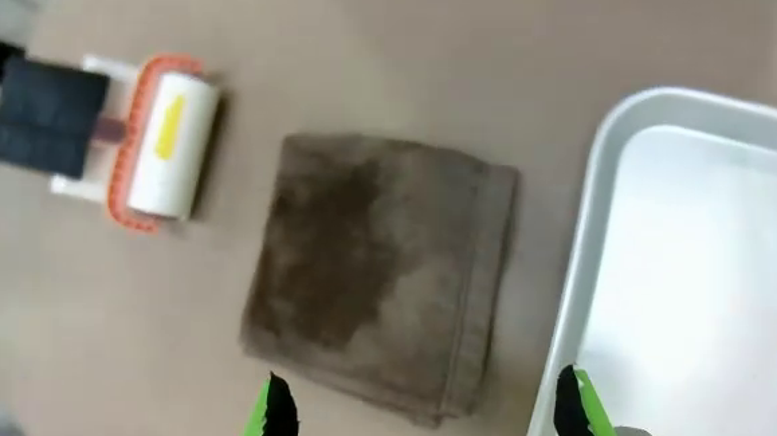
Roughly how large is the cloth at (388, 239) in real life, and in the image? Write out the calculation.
Actual span ≈ 17.7 cm
Edges: (352, 395), (411, 141)
Span in the image = √((411 − 352)² + (395 − 141)²) = 261 px
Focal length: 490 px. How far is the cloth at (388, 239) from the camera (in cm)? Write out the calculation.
Depth = focal length × actual span ÷ span in the image = 490 × 17.7 ÷ 261 = 33.2 cm
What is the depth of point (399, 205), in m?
0.315
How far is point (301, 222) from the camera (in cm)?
35.7
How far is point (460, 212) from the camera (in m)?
0.297
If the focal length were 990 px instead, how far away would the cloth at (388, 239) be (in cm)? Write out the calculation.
Depth = focal length × actual span ÷ span in the image = 990 × 17.7 ÷ 261 = 67.1 cm
